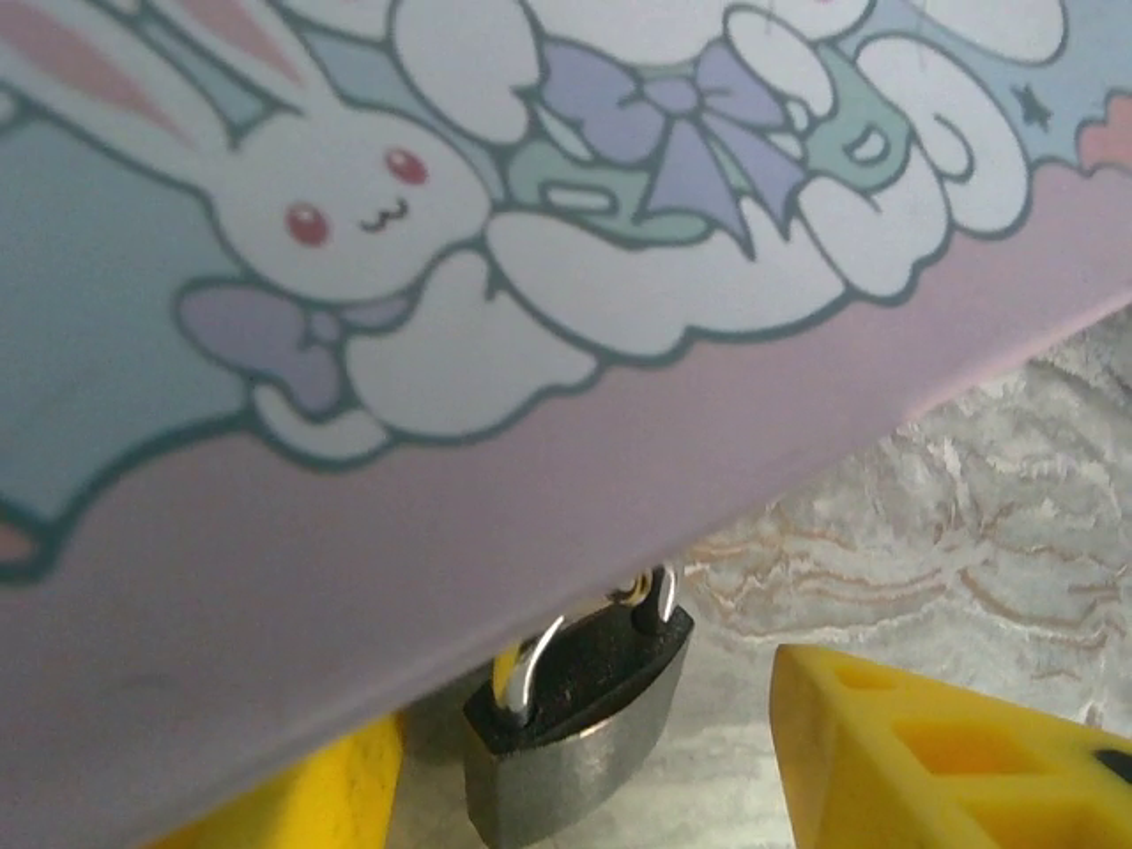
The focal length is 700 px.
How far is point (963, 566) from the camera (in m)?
0.157
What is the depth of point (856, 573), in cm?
14.3
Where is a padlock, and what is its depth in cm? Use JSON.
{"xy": [568, 717], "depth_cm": 8.4}
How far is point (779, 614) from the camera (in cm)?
13.2
